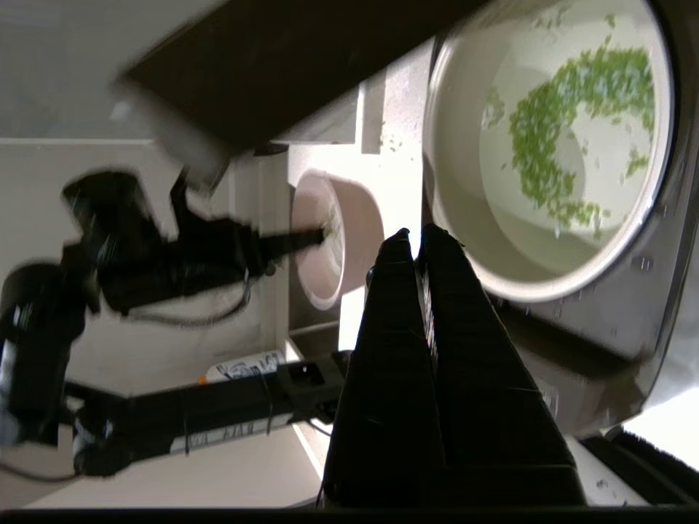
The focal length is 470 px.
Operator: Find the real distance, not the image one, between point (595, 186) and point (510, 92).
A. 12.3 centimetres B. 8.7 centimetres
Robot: A
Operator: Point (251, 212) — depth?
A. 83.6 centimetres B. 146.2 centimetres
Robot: B
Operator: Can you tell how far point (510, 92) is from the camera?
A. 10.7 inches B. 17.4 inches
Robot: B
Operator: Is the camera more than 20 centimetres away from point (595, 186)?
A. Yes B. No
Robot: A
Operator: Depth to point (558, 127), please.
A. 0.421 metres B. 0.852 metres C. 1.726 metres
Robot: A
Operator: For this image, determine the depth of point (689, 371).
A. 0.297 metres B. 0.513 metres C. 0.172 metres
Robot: A
